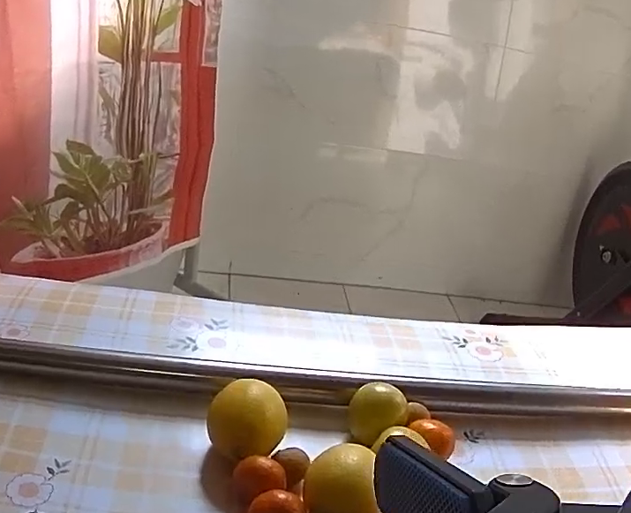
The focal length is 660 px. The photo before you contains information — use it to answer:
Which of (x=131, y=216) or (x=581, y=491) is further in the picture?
(x=131, y=216)

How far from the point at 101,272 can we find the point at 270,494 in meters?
0.910

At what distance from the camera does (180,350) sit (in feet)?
1.842

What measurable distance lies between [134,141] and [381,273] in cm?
81.6

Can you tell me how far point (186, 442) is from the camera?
0.459m

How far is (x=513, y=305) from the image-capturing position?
5.958ft

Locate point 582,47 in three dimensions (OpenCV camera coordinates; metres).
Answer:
(0.705, -0.525, 1.541)

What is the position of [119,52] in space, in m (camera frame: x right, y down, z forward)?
(-0.326, -0.356, 1.069)

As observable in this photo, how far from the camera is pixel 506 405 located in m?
0.547

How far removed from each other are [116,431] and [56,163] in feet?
2.396

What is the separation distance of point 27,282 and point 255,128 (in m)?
0.976

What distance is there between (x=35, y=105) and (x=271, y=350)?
65.2 centimetres

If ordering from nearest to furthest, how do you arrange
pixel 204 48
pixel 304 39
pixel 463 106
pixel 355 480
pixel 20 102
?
1. pixel 355 480
2. pixel 20 102
3. pixel 204 48
4. pixel 304 39
5. pixel 463 106

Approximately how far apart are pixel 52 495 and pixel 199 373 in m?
0.155

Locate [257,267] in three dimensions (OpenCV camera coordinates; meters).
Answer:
(-0.149, 0.027, 1.692)

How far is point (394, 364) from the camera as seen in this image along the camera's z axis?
1.982 feet

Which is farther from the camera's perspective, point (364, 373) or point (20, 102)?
point (20, 102)

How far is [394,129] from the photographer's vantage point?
159.4cm

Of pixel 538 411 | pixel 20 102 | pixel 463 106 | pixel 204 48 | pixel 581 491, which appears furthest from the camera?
pixel 463 106

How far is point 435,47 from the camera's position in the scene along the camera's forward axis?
1515 millimetres

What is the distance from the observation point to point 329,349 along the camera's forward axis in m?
0.608

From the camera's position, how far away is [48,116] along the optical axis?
100.5cm

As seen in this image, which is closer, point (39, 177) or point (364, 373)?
point (364, 373)
